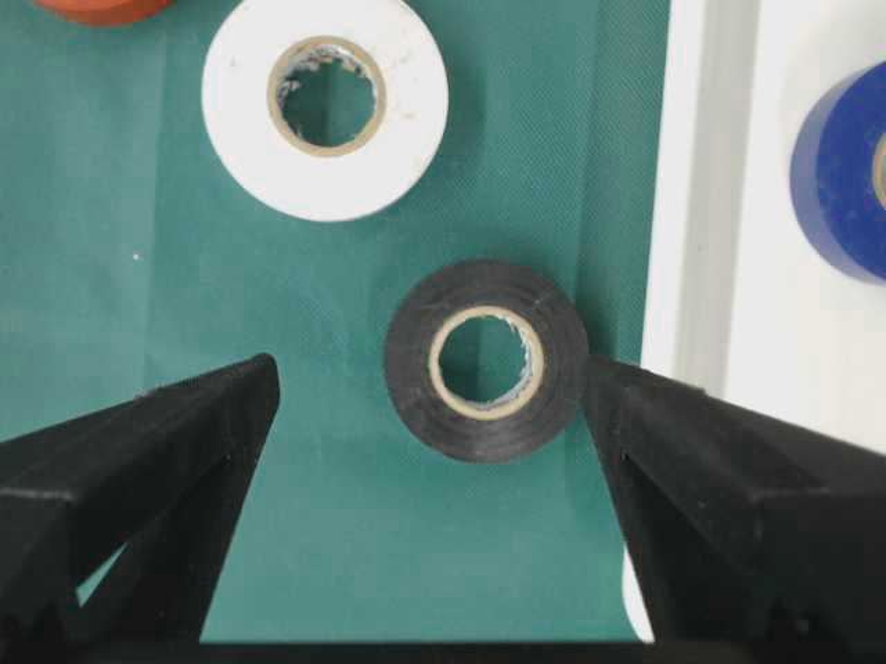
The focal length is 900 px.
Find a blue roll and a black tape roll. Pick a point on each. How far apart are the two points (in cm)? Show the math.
Blue roll: at (838, 179), depth ~ 27.9 cm
Black tape roll: at (503, 429), depth ~ 28.6 cm
Difference across the image ~ 13.0 cm
Depth difference = 28.6 - 27.9 = 0.7 cm
Total distance = sqrt(difference across the image**2 + depth difference**2) = sqrt(13.0**2 + 0.7**2) = 13.0 cm
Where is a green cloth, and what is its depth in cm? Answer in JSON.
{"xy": [148, 275], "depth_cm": 28.9}
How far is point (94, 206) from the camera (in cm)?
28.5
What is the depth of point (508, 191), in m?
0.293
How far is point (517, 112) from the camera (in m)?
0.290
